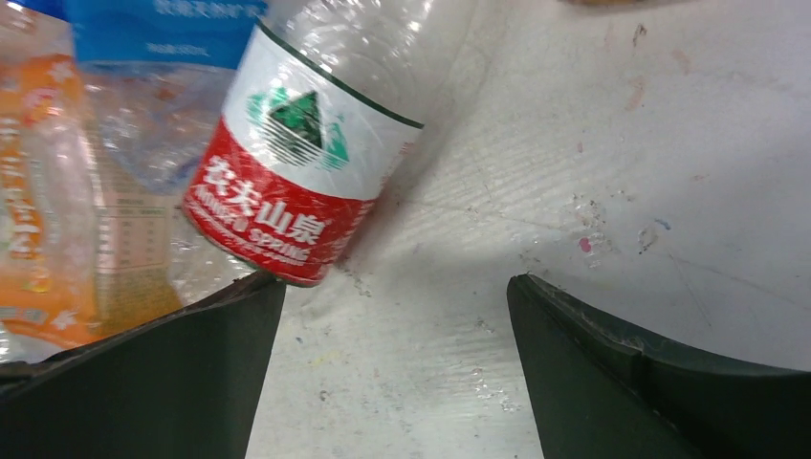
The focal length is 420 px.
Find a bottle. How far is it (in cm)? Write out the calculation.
Location: (263, 198)
Endpoints: (237, 72), (406, 153)
Apparent size = √((406 - 237)² + (153 - 72)²) = 187 px
Actual size ≈ 6.9 cm
Depth = focal length × actual size / apparent size = 420 × 6.9 / 187 = 15.5 cm
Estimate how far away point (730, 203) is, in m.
0.134
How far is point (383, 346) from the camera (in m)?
0.199
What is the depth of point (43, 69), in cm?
20.5
